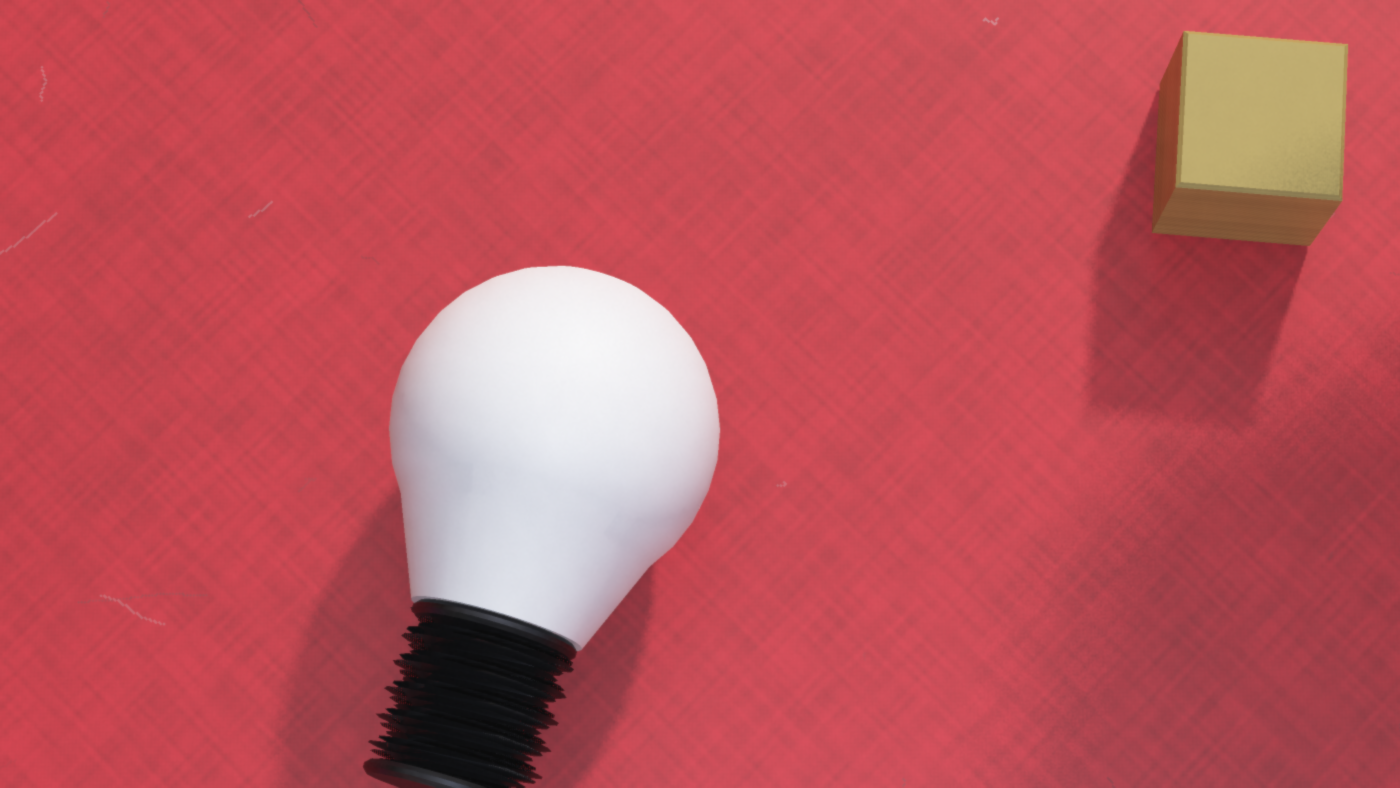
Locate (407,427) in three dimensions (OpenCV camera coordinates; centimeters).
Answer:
(-4.2, 0.5, 41.2)

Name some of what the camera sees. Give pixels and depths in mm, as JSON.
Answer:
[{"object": "block", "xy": [1250, 138], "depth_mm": 435}]

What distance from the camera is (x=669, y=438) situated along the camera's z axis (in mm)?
408

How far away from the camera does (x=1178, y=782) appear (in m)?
0.437

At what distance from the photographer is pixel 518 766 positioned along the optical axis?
40.7 centimetres

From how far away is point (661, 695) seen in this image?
1.446ft

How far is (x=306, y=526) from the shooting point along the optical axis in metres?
0.447

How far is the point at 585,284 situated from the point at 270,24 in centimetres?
8.7

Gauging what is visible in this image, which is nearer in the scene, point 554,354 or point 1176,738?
point 554,354

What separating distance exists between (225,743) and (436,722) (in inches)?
1.90

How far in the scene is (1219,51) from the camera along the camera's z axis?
0.438 m

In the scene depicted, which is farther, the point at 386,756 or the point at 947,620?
the point at 947,620

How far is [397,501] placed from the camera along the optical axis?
17.63 inches

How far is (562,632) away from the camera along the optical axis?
41.0 cm

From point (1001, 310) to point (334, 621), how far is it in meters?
0.116

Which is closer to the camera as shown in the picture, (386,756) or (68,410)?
(386,756)

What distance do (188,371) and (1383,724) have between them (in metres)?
0.194

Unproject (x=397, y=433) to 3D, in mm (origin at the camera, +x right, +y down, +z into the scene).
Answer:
(-44, 6, 416)
